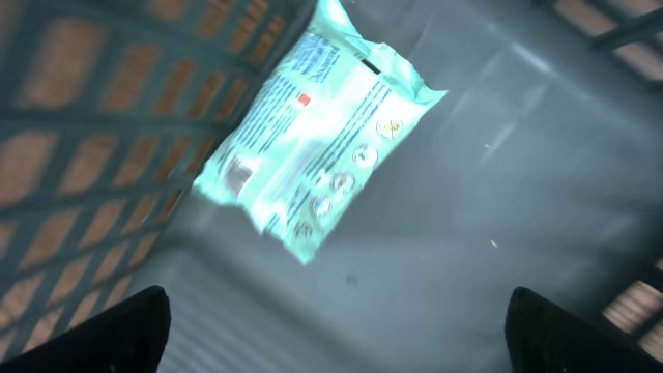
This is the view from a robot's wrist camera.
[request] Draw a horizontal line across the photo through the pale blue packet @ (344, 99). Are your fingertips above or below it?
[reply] below
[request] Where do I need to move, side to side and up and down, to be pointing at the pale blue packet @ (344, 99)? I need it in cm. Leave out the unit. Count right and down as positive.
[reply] (+0.7, -3.6)
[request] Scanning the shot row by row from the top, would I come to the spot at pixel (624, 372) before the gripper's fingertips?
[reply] no
